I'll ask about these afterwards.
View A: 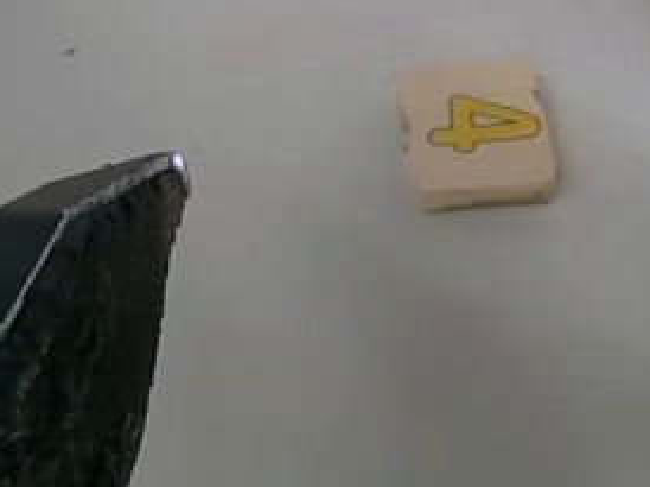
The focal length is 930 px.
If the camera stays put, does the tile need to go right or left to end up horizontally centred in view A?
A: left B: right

A

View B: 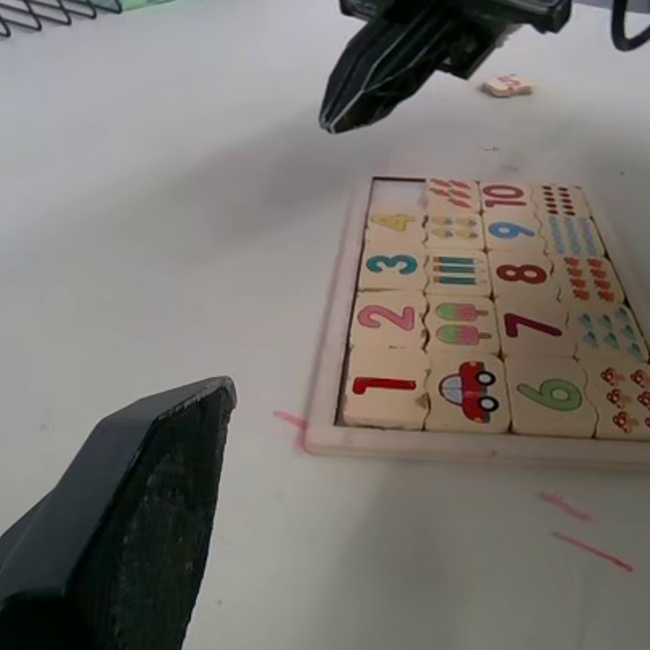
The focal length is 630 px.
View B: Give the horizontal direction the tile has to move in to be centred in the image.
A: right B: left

B

